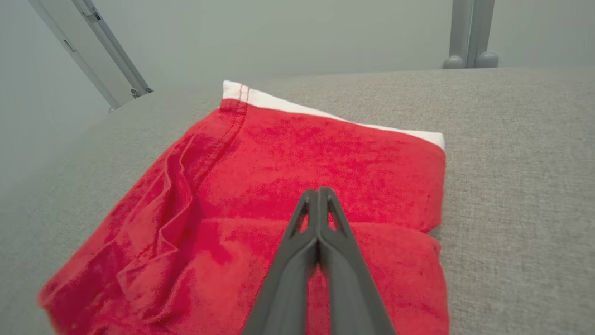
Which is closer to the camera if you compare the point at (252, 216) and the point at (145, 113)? The point at (252, 216).
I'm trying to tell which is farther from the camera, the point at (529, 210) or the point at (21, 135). The point at (21, 135).
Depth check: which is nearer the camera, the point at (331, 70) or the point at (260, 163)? The point at (260, 163).
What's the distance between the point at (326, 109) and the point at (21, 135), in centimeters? 80.0 centimeters.
